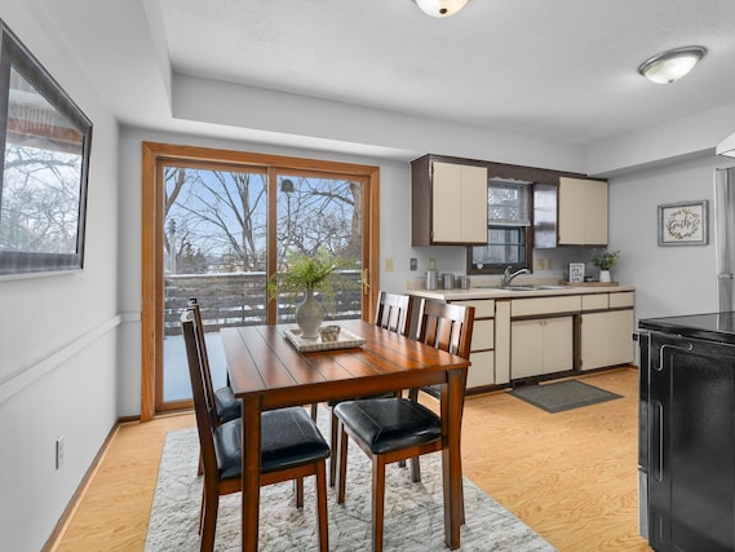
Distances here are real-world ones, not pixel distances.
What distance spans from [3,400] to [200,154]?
7.22ft

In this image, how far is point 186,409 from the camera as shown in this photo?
3.15 m

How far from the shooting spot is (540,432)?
274cm

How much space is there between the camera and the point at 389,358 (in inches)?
66.4

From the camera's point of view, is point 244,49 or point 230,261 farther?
point 230,261

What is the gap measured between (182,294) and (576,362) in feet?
12.2

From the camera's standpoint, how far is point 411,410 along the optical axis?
1.79 m

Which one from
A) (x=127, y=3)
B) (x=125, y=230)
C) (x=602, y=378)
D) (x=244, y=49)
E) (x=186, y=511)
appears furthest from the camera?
(x=602, y=378)

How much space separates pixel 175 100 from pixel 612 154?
4067mm

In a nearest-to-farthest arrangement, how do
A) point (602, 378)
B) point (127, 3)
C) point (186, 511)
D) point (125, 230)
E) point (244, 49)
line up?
point (127, 3)
point (186, 511)
point (244, 49)
point (125, 230)
point (602, 378)

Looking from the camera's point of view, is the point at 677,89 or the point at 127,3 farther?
the point at 677,89

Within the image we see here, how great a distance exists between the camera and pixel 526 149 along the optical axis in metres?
4.02

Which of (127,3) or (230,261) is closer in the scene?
(127,3)

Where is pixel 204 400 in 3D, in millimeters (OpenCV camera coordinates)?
(-560, 427, 1371)

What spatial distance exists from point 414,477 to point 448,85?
2.59 m

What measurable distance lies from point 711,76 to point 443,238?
2.16 m

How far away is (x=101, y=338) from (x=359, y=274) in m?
2.02

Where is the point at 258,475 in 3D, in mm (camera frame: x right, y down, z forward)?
(-363, 667, 1334)

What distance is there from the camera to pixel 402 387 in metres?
1.54

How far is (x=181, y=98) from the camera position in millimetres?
2661

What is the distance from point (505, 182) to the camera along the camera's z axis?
13.8ft

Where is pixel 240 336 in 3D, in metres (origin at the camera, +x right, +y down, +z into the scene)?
(-0.68, 0.33, 2.13)

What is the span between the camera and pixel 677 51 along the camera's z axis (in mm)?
2401
